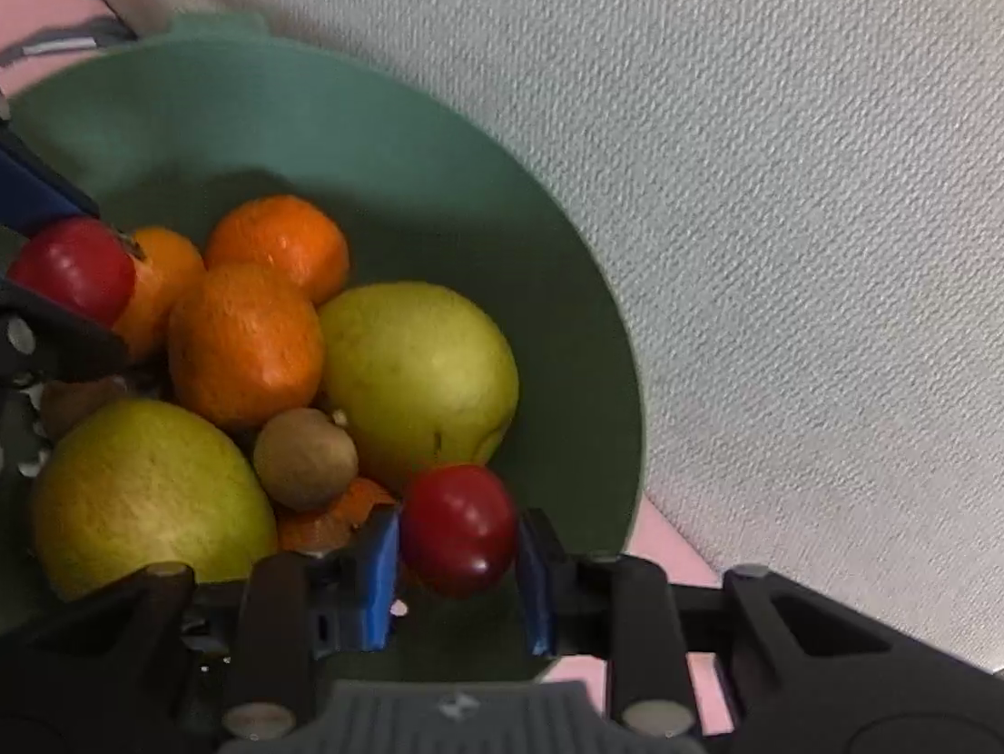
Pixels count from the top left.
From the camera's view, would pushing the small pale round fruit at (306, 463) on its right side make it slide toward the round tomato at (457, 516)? no
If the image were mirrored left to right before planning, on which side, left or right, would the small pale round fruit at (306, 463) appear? right
